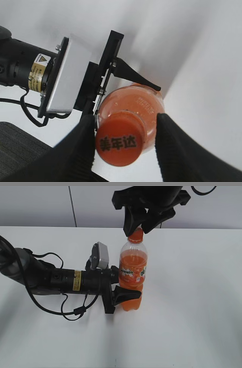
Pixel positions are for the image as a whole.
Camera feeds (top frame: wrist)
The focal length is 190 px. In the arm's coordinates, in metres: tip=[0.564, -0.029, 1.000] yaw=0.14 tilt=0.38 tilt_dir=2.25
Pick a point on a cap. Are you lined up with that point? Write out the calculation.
Cap: at (120, 144)
Where the gripper would land: (126, 129)
Offset right in the image ≈ -0.002 m
Offset up in the image ≈ -0.007 m
Image right, in the arm's axes = (cos(yaw), sin(yaw)) = (cos(0.14), sin(0.14)) = (0.990, 0.140)
Image up, in the arm's axes = (-sin(yaw), cos(yaw)) = (-0.140, 0.990)
Move = offset right * image right + offset up * image up = -0.002 * (0.990, 0.140) + (-0.007) * (-0.140, 0.990) = (-0.001, -0.007) m
Target = tip + move = (0.564, -0.029) + (-0.001, -0.007) = (0.563, -0.036) m
Length of the move = sqrt((-0.001)^2 + (-0.007)^2) = 0.007 m
Lined up (within 0.02 m)? 0.007 < 0.02, so yes
